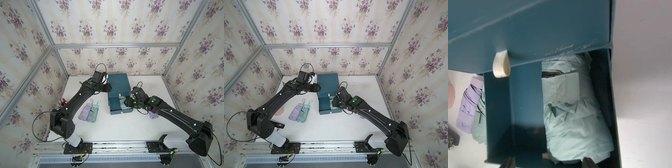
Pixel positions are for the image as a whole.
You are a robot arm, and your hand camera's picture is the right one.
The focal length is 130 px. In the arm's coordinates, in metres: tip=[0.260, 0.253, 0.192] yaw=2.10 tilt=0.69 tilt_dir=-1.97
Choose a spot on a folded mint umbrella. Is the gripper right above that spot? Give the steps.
Folded mint umbrella: pixel (573, 112)
Where the gripper would land: (568, 143)
Gap right in the image ≈ 0.006 m
Gap up in the image ≈ 0.032 m
Image right, in the arm's axes = (cos(yaw), sin(yaw)) = (cos(2.10), sin(2.10)) = (-0.505, 0.863)
Image up, in the arm's axes = (-sin(yaw), cos(yaw)) = (-0.863, -0.505)
Move = gap right * image right + gap up * image up = 0.006 * (-0.505, 0.863) + 0.032 * (-0.863, -0.505) = (-0.031, -0.011) m
New position = tip + move = (0.260, 0.253) + (-0.031, -0.011) = (0.229, 0.242) m
Length of the move = sqrt((-0.031)^2 + (-0.011)^2) = 0.033 m
Lined up (within 0.02 m)? 0.033 >= 0.02, so no
